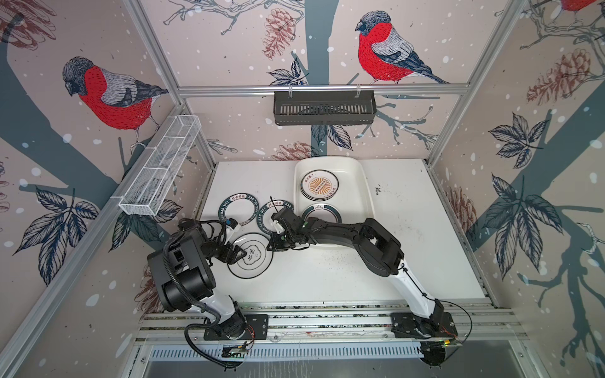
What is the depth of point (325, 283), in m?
0.85
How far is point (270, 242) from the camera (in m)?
0.89
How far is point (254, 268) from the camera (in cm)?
87.2
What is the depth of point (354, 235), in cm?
58.6
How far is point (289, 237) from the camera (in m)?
0.81
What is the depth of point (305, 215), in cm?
100.5
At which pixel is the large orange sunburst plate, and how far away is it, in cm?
(317, 185), 110.3 cm
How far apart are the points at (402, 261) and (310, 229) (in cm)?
27.1
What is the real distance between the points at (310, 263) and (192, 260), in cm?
50.7
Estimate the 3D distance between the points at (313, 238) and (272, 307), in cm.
32.2
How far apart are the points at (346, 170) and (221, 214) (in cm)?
63.4
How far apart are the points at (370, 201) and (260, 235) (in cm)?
48.1
